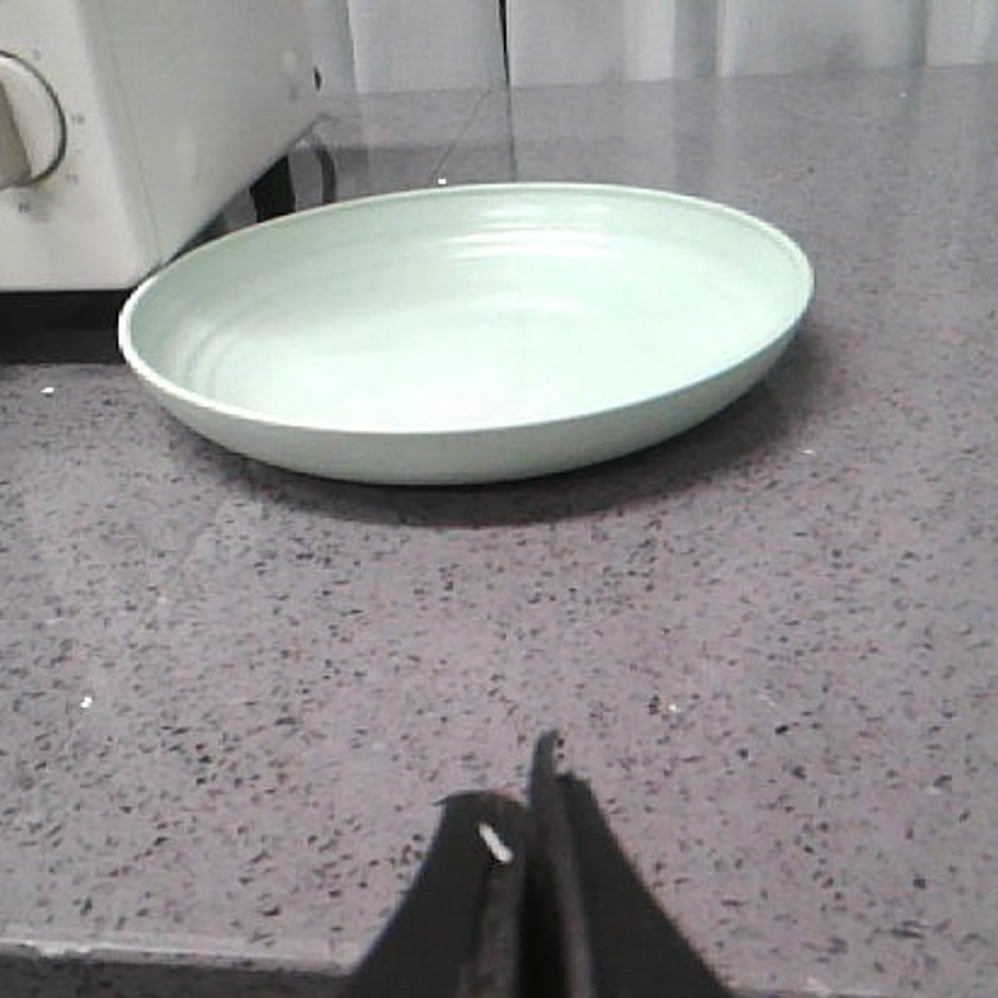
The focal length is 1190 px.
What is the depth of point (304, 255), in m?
0.41
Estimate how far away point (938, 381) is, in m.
0.33
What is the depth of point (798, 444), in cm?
30.7
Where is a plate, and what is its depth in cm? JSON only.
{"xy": [449, 333], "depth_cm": 37.8}
